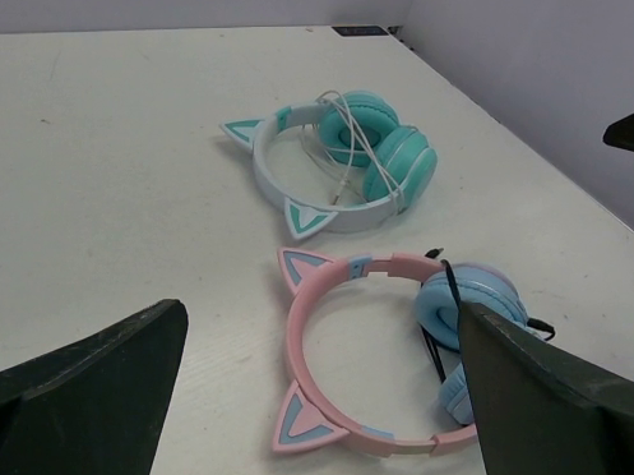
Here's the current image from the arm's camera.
[request] Relative to the pink headband, does the headphones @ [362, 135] belong to the background or the foreground of the shot?
(A) the background
(B) the foreground
[reply] (A) the background
[request] If the camera's view of one object were obstructed by the other after lining them up, which would be getting obstructed, the headphones or the pink headband?
(A) the pink headband
(B) the headphones
[reply] (B) the headphones
